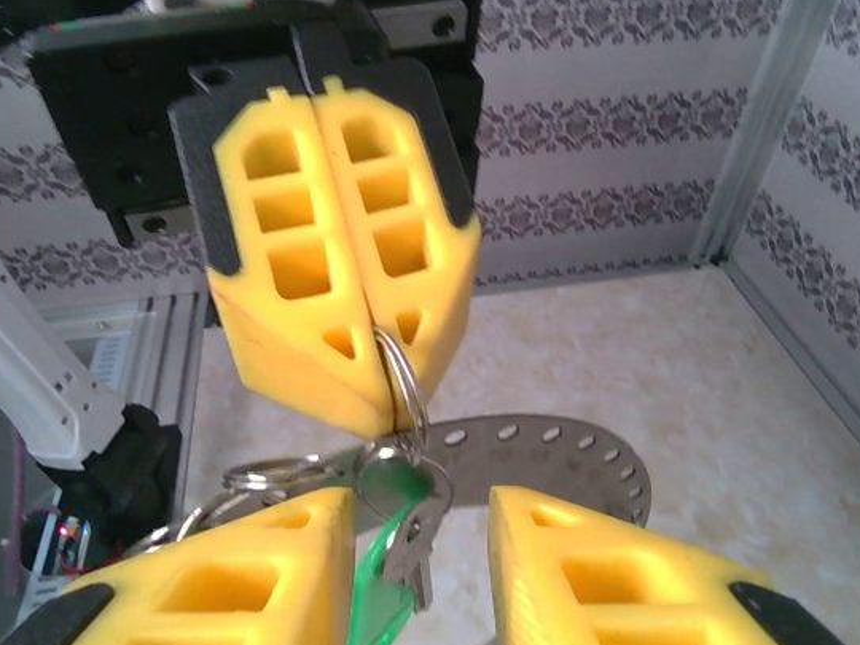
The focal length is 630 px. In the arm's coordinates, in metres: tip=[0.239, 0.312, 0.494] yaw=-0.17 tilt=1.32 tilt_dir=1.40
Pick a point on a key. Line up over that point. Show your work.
Key: at (405, 548)
Going straight down, the gripper lands at: (422, 590)
Gap right in the image ≈ -0.003 m
Gap up in the image ≈ 0.005 m
Image right, in the arm's axes = (cos(yaw), sin(yaw)) = (cos(-0.17), sin(-0.17)) = (0.986, -0.169)
Image up, in the arm's axes = (-sin(yaw), cos(yaw)) = (0.169, 0.986)
Move = gap right · image right + gap up · image up = -0.003 · (0.986, -0.169) + 0.005 · (0.169, 0.986) = (-0.002, 0.005) m
Goal = tip + move = (0.239, 0.312) + (-0.002, 0.005) = (0.237, 0.317) m
Length of the move = √((-0.002)² + 0.005²) = 0.005 m
Lined up before the move (within 0.02 m)? 0.005 < 0.02, so yes
